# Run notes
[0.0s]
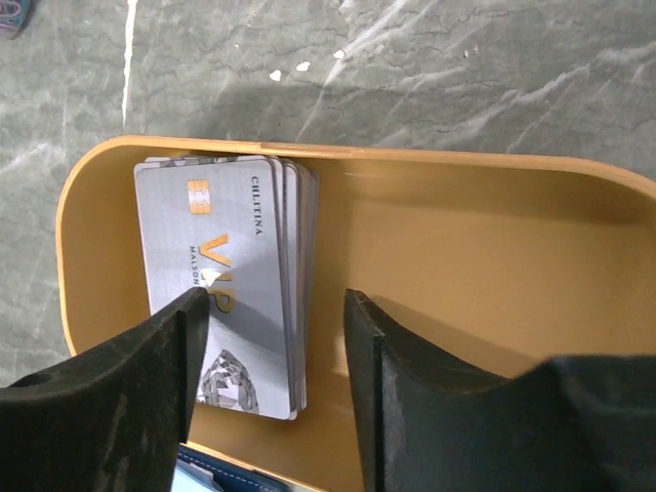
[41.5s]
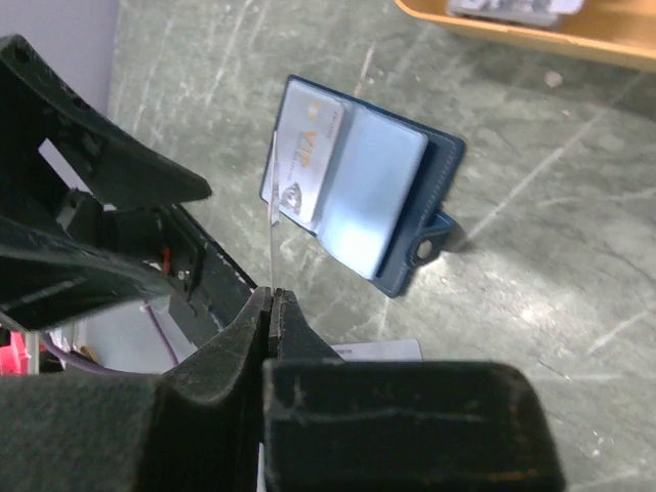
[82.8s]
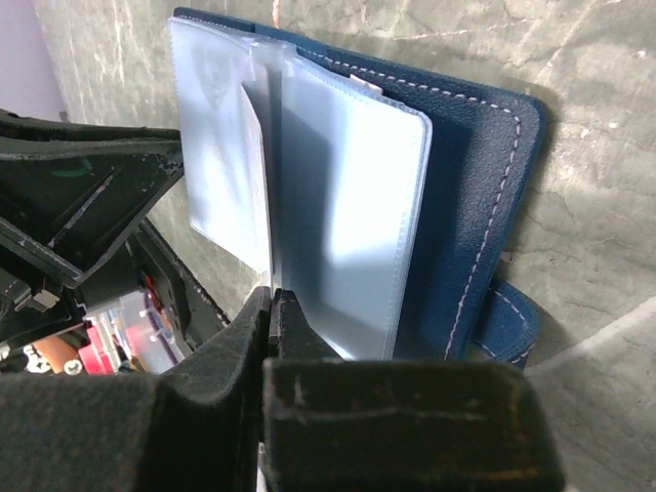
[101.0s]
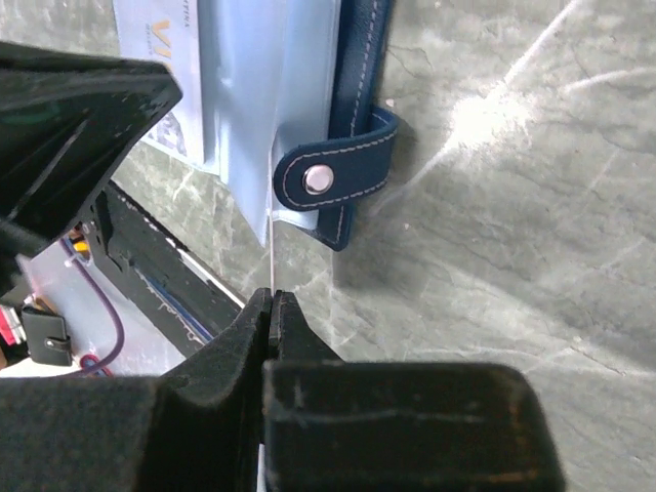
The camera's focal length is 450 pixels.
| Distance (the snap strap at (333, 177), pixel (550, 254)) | 6.7cm |
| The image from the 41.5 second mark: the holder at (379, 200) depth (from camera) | 27.3cm |
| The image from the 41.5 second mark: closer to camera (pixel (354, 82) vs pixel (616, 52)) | pixel (616, 52) |
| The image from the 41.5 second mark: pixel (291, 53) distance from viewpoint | 34.4cm |
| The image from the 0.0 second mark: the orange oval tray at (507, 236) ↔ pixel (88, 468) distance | 12.4cm |
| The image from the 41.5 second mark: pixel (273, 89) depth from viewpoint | 36.4cm |
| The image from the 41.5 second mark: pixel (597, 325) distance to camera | 20.8cm |
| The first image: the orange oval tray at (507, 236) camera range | 14.0cm |
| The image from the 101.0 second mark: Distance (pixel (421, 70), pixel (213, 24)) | 9.0cm |
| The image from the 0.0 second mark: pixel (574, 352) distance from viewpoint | 14.0cm |
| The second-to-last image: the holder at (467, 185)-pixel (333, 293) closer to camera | the holder at (467, 185) |
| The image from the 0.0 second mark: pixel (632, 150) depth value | 12.7cm |
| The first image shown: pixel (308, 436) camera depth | 15.6cm |
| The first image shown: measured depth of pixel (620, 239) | 13.0cm |
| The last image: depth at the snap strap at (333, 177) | 13.4cm |
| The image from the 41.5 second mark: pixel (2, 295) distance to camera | 19.0cm |
